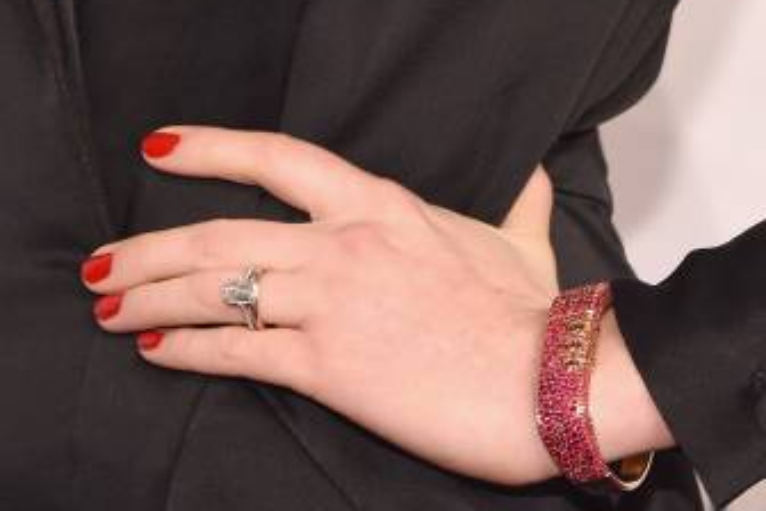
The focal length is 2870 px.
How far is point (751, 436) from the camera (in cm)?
87.9
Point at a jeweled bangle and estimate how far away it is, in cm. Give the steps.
Location: (575, 388)
Edge pixels: (564, 290), (591, 482)
Apparent size = √((591 − 564)² + (482 − 290)²) = 194 px
Actual size ≈ 6.1 cm
Depth = focal length × actual size / apparent size = 2870 × 6.1 / 194 = 90.2 cm
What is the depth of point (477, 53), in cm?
90.5
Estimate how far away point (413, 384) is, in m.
0.898
